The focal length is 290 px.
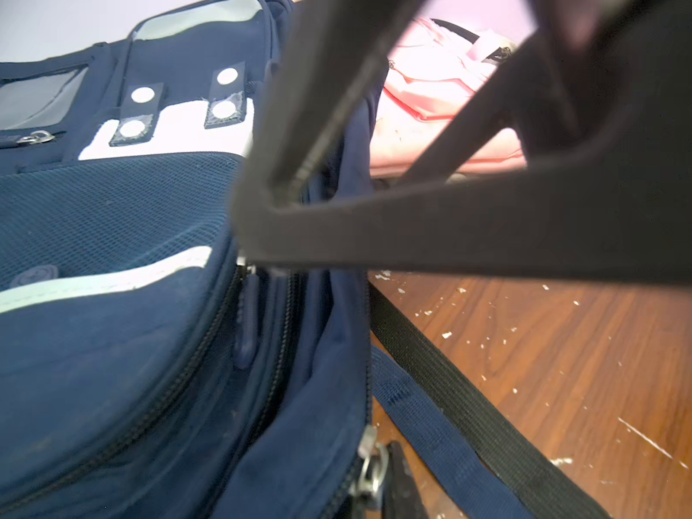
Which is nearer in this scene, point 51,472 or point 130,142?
point 51,472

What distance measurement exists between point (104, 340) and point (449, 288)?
7.61 inches

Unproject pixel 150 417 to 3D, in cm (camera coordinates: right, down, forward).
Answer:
(-5.1, 3.9, 8.1)

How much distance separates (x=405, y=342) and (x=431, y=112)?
0.601 ft

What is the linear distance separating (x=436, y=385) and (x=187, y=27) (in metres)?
0.319

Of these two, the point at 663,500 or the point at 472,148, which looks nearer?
the point at 472,148

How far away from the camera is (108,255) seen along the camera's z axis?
0.127 meters

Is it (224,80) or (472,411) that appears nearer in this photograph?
(472,411)

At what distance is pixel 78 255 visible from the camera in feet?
0.422

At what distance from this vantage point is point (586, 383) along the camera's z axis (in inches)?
6.78

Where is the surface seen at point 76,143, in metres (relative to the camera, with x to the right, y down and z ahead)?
(-0.162, -0.066, 0.191)

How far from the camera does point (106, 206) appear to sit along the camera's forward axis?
14.9cm

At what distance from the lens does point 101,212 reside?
147 millimetres

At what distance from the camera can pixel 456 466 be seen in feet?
0.481

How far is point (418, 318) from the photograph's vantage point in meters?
0.198

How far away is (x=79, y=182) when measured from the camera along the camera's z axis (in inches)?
6.40

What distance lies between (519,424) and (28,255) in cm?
25.1
